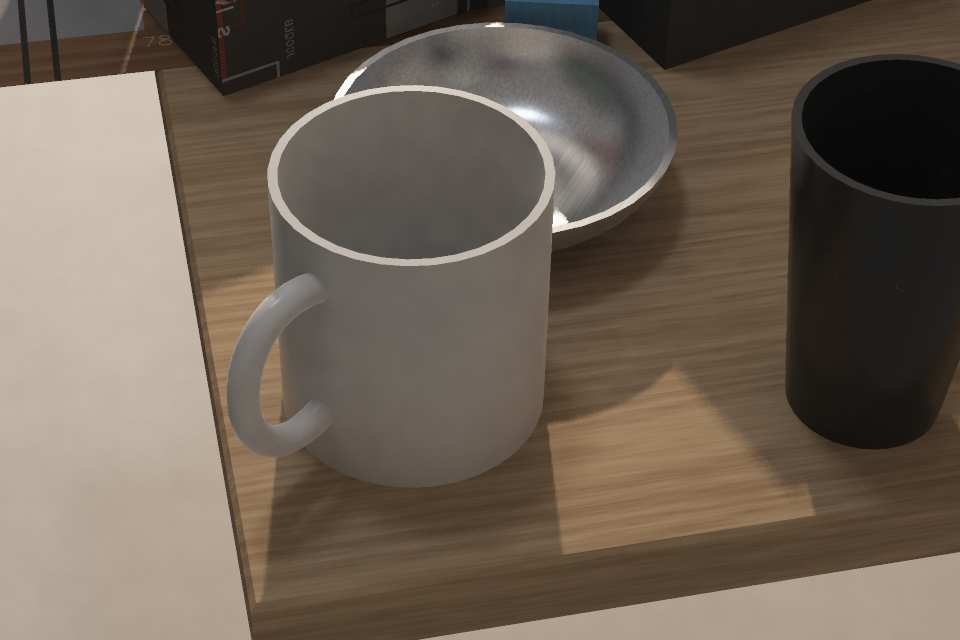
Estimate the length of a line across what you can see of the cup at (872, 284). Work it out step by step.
Actual size ≈ 12.8 cm
Edge pixels: (872, 55), (872, 448)
Apparent size = 448 - 55 = 393 px
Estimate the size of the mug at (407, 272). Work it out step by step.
Actual size ≈ 12.7 cm
Edge pixels: (367, 481), (444, 88)
Apparent size = sqrt((444 - 367)^2 + (481 - 88)^2) = 400 px
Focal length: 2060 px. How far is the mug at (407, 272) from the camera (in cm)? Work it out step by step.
Distance from the camera = focal length * actual size / apparent size = 2060 * 12.7 / 400 = 65.4 cm
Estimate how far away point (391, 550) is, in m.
0.637
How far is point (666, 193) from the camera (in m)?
0.767
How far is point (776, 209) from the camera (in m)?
0.761
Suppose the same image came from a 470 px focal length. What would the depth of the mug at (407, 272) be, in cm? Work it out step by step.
Distance from the camera = focal length * actual size / apparent size = 470 * 12.7 / 400 = 14.9 cm
